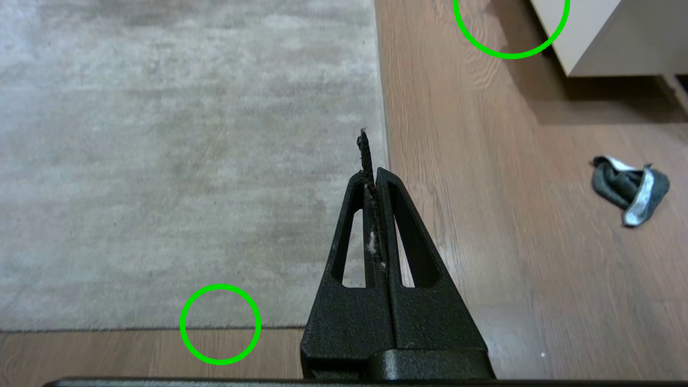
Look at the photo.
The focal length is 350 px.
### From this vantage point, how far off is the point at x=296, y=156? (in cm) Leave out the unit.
89

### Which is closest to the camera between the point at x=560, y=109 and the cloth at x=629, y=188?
cloth at x=629, y=188

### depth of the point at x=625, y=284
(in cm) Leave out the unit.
74

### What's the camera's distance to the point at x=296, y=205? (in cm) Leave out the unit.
83

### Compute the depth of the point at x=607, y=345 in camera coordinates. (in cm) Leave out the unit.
68

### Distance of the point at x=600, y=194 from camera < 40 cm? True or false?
false

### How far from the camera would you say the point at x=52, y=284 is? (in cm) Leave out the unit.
74

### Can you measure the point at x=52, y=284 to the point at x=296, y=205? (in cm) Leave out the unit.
54

